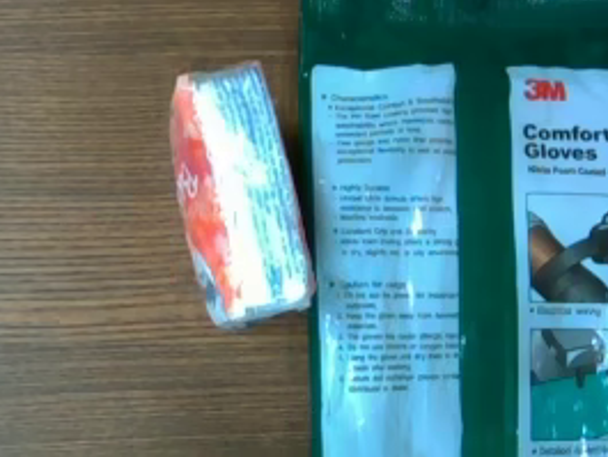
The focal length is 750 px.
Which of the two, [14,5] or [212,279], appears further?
[14,5]

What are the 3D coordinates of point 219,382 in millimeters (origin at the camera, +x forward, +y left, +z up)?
(254, 30, -53)

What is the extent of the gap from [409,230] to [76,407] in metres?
0.128

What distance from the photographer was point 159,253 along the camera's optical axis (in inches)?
10.06

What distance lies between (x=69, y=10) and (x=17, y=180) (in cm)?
6.4

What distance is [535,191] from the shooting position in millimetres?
273

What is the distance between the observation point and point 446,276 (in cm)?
26.2

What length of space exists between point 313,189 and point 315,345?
54 mm

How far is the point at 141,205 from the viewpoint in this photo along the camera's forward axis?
25.6cm

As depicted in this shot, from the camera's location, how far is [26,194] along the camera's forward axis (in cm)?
24.7

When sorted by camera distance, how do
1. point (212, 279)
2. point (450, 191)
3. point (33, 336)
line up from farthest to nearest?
point (450, 191) > point (33, 336) > point (212, 279)

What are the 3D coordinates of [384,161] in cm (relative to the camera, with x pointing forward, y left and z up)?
(26.6, -2.7, 2.3)

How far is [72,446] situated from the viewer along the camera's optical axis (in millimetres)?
240

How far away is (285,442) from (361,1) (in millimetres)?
161

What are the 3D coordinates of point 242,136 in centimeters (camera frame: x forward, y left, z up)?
(21.3, 1.8, 2.6)

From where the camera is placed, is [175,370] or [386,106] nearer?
[175,370]

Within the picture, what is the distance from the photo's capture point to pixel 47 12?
257mm

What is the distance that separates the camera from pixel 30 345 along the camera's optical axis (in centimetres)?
24.1

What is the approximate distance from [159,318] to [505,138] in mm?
137

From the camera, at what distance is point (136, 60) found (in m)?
0.263

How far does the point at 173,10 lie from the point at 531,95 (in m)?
0.132

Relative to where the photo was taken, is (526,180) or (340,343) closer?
(340,343)

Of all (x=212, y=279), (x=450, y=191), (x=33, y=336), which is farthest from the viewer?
(x=450, y=191)
